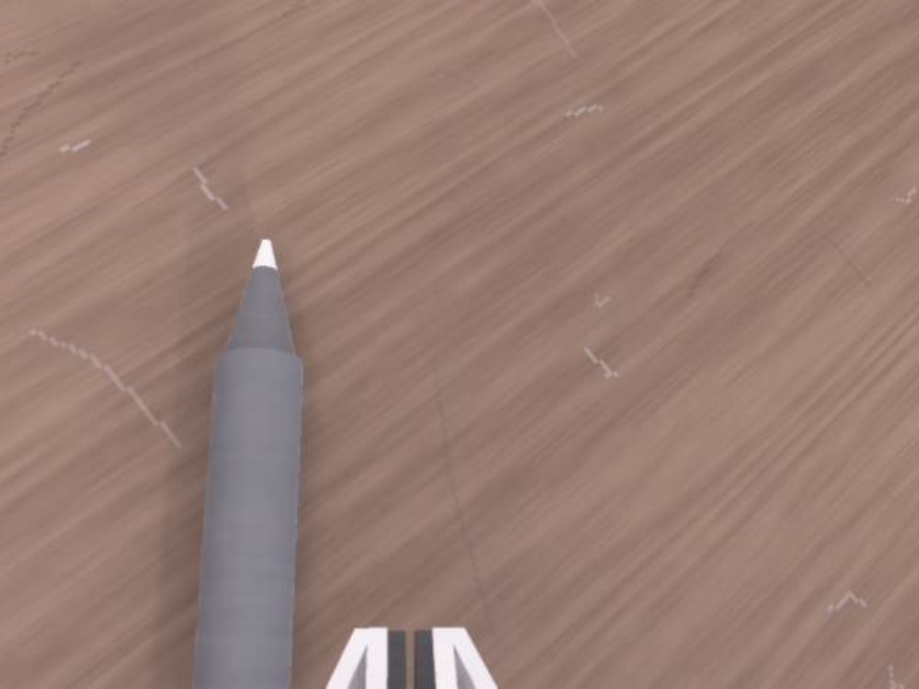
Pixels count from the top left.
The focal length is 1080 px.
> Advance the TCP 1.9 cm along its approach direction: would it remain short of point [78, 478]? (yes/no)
Yes
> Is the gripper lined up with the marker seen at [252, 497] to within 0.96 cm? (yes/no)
No
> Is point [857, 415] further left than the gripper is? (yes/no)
No
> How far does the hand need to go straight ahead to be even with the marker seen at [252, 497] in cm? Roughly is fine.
Approx. 3 cm.
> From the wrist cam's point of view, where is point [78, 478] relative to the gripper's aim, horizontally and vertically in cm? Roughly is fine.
4 cm to the left and 0 cm up to line up with point [78, 478].
